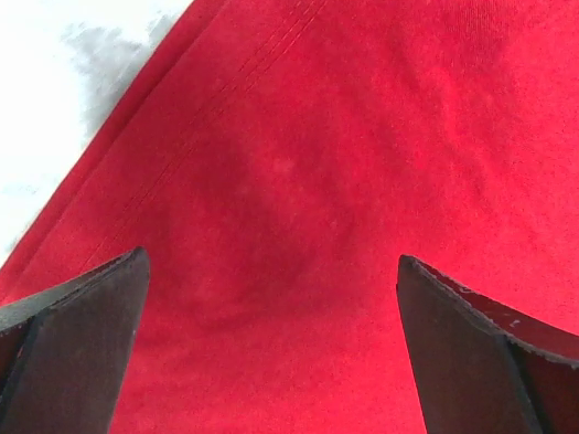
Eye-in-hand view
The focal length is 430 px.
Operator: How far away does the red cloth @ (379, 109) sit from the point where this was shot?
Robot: That's 17.5 cm.
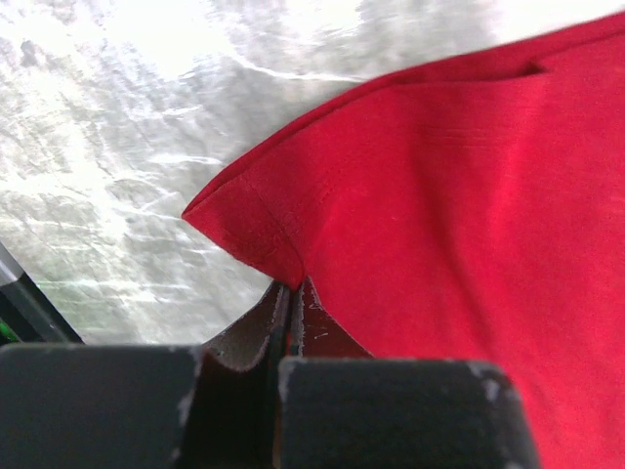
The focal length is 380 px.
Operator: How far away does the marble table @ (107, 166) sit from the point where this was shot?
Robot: That's 15.1 cm.
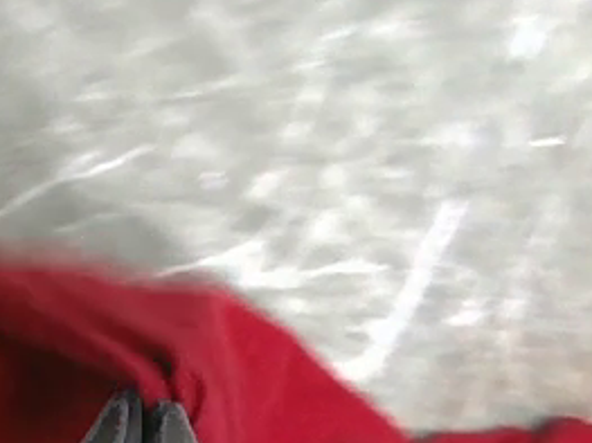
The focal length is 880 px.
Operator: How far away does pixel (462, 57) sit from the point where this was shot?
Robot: That's 44.7 cm.
